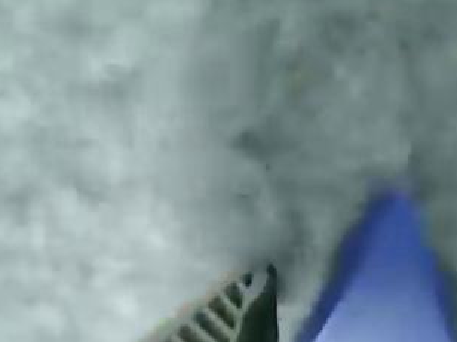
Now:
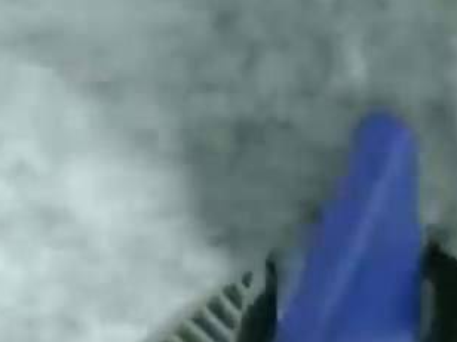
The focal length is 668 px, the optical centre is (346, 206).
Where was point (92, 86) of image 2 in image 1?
[281, 183]
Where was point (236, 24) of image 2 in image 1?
[422, 165]
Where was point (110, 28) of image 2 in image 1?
[317, 142]
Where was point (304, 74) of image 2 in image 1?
out of view
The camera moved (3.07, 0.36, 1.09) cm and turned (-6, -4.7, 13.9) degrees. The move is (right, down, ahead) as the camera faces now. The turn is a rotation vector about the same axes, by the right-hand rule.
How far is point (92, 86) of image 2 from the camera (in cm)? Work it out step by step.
In image 1: (281, 183)
Lens distortion: small
Corrected for the turn = (281, 183) rotated by (6, 4.7, -13.9) degrees = (323, 123)
Shift in x = 323 - 92 = 231 px
Pixels from centre = 323 - 346 = -23 px
Depth = (focal length * move right - pixels from centre * move ahead) / shift = (668 * 3.07 - (-23) * 1.09) / 231 = (2050.76 - (-25.07)) / 231 = 2075.83 / 231 = 9.0 cm
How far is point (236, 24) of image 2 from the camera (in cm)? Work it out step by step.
In image 1: (422, 165)
Lens distortion: small
Corrected for the turn = (422, 165) rotated by (6, 4.7, -13.9) degrees = (458, 69)
Shift in x = 458 - 236 = 222 px
Pixels from centre = 458 - 346 = 112 px
Depth = (focal length * move right - pixels from centre * move ahead) / shift = (668 * 3.07 - 112 * 1.09) / 222 = (2050.76 - 122.08) / 222 = 1928.68 / 222 = 8.7 cm
